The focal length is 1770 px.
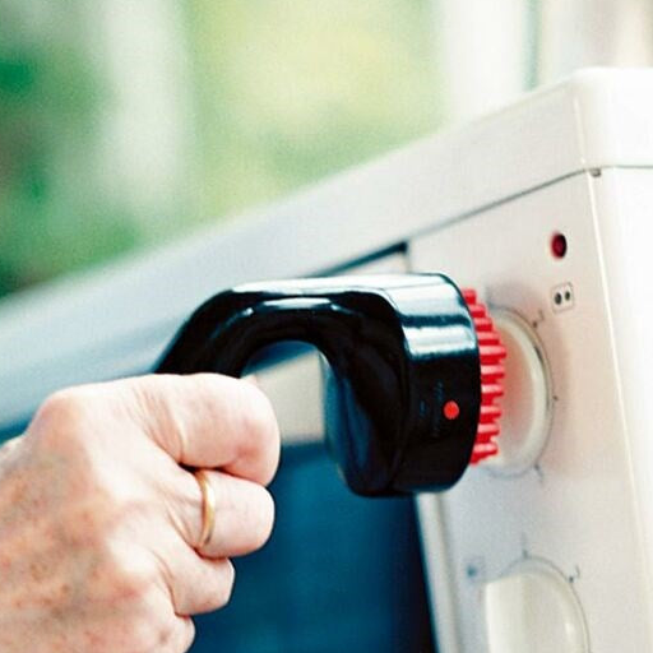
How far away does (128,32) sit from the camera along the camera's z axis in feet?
6.92

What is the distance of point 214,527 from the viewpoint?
0.56m

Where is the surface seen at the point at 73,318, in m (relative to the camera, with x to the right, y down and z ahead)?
(-0.12, 0.00, 0.88)

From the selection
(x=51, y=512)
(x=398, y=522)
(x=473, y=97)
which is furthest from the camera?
(x=473, y=97)

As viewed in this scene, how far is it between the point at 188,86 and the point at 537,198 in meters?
1.51

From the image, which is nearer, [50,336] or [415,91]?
[50,336]

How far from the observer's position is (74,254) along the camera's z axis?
2.05 metres

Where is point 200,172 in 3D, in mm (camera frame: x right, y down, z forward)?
(-142, -174, 2040)

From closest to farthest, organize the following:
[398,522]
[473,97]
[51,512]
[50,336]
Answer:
[51,512] < [398,522] < [50,336] < [473,97]

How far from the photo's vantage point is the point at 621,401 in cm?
57

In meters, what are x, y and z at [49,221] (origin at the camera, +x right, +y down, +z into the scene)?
(-0.32, -0.12, 2.07)

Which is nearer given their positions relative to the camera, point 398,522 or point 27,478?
point 27,478

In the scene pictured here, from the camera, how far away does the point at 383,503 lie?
0.70 meters

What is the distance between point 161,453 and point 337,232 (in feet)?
0.61

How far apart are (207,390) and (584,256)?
13cm

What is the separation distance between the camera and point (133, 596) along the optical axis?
1.78ft

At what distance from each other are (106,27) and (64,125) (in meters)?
0.12

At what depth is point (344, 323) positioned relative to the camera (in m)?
0.59

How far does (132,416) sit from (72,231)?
1.53m

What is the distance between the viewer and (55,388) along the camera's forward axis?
0.89m

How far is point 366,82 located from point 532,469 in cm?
144

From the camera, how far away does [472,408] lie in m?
0.59

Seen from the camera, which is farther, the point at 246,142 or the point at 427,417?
the point at 246,142
